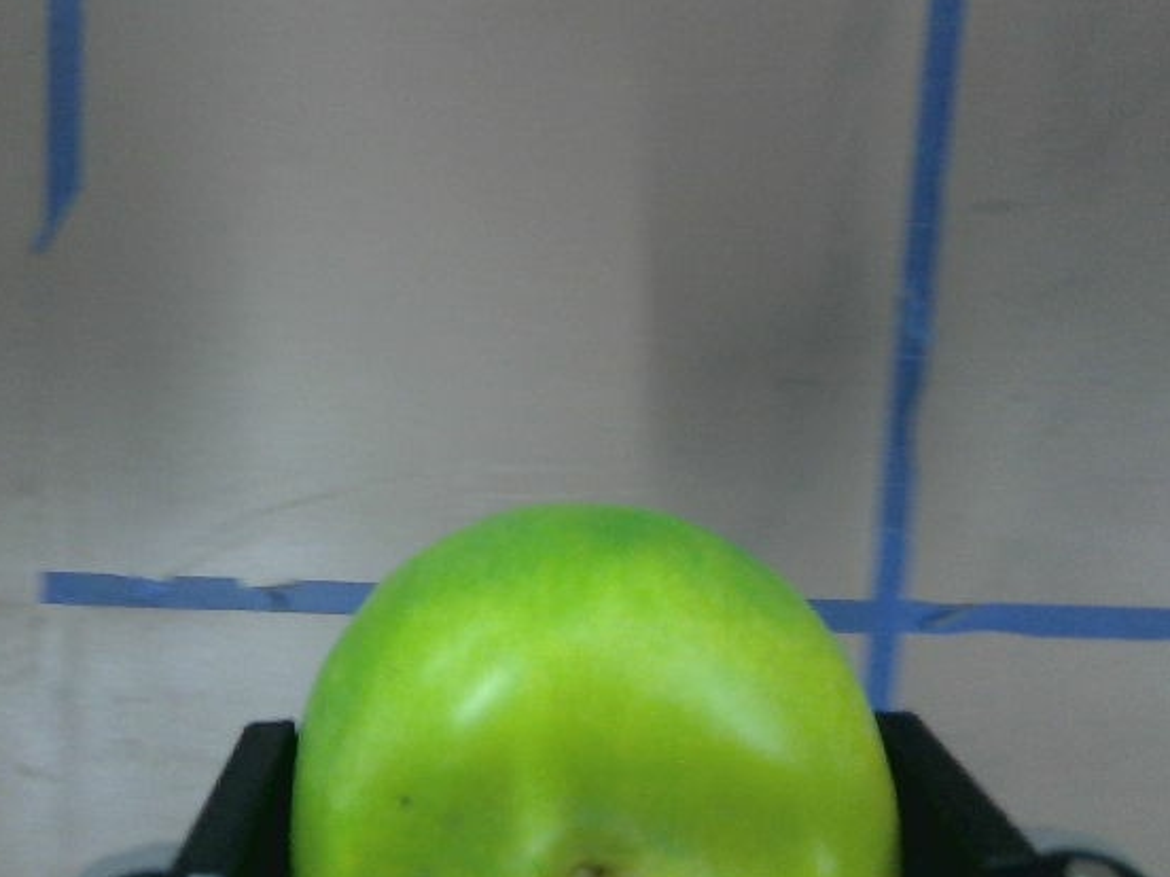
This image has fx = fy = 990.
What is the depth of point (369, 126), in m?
0.279
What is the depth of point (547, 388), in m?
0.287
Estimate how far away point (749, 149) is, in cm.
27.8
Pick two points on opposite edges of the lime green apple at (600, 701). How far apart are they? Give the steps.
Physical size ~ 7.9 cm
Edges: (310, 701), (863, 701)
Size in the image = 863 - 310 = 553 px
